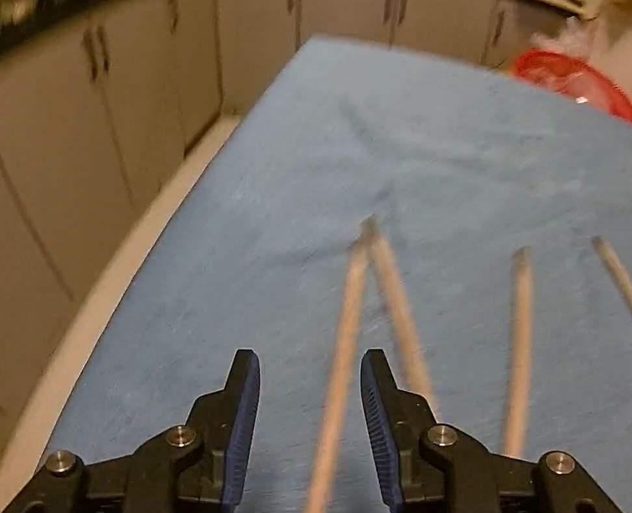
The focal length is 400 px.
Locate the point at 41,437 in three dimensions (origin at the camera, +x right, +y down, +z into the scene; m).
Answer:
(-0.679, 0.455, 0.741)

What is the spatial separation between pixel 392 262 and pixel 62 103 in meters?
0.897

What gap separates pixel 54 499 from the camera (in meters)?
0.053

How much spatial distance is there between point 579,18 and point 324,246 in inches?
58.27

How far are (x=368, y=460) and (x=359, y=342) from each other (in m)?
0.068

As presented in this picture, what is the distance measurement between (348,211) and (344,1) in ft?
4.373

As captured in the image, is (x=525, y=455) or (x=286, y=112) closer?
(x=525, y=455)

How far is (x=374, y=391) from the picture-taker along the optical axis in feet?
0.331

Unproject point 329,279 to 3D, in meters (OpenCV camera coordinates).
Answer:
(0.009, 0.014, 0.247)

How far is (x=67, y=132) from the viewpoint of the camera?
2.640 ft

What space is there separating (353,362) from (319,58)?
43.9 cm

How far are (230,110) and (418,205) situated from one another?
1.625m

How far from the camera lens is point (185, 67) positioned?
50.71 inches

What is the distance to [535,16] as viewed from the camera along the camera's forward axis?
3.582ft

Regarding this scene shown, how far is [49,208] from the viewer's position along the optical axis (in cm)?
80.2

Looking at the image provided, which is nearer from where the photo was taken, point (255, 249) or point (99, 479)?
point (99, 479)

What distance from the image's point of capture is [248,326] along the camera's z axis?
0.220 metres

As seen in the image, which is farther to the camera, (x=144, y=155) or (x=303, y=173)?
(x=144, y=155)

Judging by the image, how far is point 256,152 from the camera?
0.332 m

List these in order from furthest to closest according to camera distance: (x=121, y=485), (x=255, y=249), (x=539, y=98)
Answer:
(x=539, y=98)
(x=255, y=249)
(x=121, y=485)

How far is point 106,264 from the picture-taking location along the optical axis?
110.6cm

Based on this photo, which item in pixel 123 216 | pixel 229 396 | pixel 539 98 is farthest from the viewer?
pixel 123 216

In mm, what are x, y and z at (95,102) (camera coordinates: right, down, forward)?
(-576, -405, 872)
